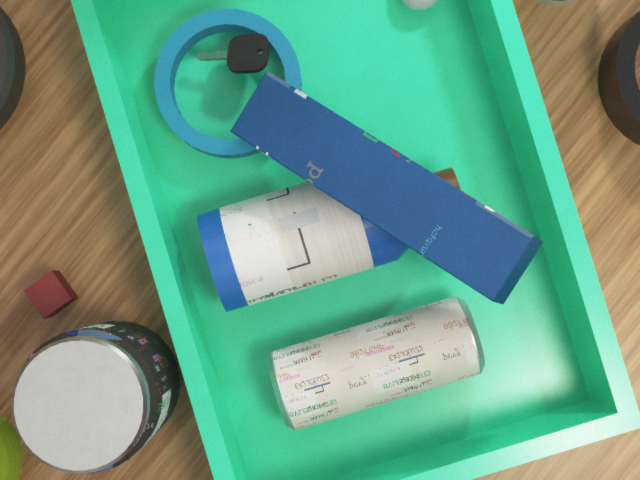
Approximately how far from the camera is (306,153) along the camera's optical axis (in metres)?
0.684

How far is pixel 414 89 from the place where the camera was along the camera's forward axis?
2.545 ft

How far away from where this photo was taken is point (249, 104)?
70.0cm

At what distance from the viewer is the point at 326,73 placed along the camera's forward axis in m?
0.776

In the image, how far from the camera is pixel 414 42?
2.548ft

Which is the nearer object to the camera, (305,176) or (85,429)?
(85,429)

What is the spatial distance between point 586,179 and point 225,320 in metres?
0.263

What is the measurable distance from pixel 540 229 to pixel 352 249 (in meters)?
0.138

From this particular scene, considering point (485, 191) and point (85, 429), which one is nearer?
point (85, 429)

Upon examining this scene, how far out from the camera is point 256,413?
2.526ft

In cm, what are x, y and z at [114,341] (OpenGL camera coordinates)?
(-11.8, -5.8, -65.8)

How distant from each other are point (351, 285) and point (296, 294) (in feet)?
0.123

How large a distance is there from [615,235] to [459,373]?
150 mm

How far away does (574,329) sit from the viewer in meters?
0.752

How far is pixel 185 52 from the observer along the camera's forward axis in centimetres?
77.3

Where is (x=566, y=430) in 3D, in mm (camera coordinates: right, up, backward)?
(150, -116, -698)

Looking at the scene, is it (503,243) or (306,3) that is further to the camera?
(306,3)
